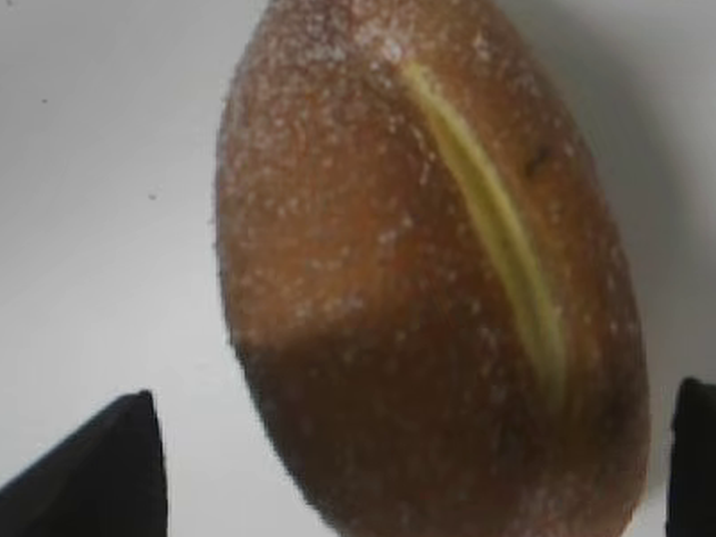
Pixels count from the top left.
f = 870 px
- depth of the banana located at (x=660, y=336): Not in frame
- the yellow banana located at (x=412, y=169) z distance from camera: Yellow banana not found
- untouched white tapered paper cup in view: No
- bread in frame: Yes
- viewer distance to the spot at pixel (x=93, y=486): 10 cm
